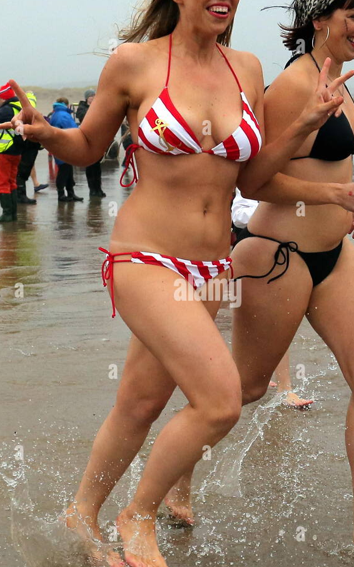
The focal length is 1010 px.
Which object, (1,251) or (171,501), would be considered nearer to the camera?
(171,501)

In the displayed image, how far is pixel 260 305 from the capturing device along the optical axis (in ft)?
13.0

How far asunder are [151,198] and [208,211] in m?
0.21

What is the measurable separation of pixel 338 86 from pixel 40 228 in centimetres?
1089

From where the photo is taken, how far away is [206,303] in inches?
145

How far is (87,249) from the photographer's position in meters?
12.2

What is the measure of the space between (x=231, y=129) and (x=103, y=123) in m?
0.49

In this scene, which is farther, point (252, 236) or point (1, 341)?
point (1, 341)

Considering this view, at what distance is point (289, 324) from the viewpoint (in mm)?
3979

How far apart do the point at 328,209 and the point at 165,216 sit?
0.77 metres

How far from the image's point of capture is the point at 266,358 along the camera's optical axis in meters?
4.09

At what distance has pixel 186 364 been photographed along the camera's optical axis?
132 inches

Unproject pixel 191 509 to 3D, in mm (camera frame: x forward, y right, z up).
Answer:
(4343, 63, -977)

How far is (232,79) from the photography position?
3.72m

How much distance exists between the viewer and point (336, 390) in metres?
6.12

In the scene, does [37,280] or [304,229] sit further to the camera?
[37,280]

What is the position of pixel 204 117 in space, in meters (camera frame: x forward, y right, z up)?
(3.54, 0.10, 0.58)

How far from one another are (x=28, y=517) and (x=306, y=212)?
1640 millimetres

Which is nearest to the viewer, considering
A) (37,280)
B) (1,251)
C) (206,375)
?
(206,375)

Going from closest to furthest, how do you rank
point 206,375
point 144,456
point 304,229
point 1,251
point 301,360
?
point 206,375 → point 304,229 → point 144,456 → point 301,360 → point 1,251

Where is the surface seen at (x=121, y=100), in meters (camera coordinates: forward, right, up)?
(3.65, -0.20, 0.65)

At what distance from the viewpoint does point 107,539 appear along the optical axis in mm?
4027

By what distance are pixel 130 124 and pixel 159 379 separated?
37.2 inches
